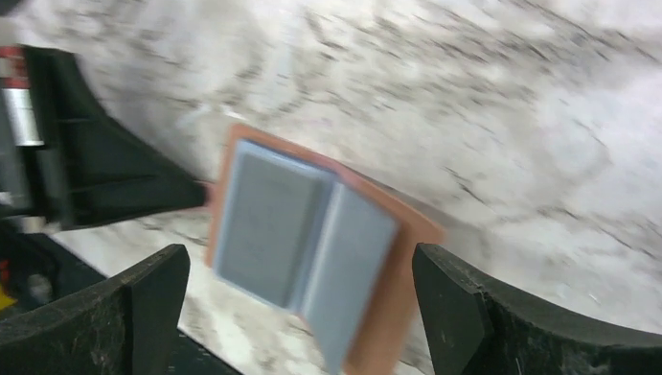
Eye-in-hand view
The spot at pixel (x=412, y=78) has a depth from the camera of 216 millimeters.
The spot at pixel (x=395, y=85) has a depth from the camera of 220 millimeters.
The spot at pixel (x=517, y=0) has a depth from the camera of 191 millimeters.
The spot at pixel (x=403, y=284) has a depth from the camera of 219 millimeters.
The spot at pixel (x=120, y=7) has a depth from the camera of 289 millimeters.
